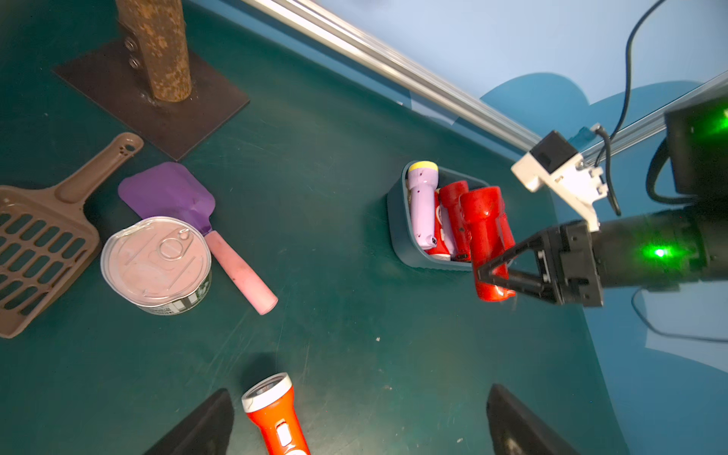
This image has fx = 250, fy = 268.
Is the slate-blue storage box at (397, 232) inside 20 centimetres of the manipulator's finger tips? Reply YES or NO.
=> NO
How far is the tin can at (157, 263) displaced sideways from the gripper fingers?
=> 6.9 inches left
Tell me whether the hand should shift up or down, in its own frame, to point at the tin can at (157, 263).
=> down
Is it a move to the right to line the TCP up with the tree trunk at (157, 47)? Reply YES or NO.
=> NO
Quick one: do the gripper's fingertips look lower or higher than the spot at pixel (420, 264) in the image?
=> lower
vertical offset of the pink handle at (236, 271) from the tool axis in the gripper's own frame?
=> 2.5 inches down
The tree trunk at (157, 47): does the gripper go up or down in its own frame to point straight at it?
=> up
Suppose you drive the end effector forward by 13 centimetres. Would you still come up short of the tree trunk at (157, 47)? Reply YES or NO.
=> YES
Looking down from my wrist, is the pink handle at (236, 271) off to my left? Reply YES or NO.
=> YES
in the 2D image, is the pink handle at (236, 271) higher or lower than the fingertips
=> higher
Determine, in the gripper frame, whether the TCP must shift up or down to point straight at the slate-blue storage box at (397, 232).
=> down
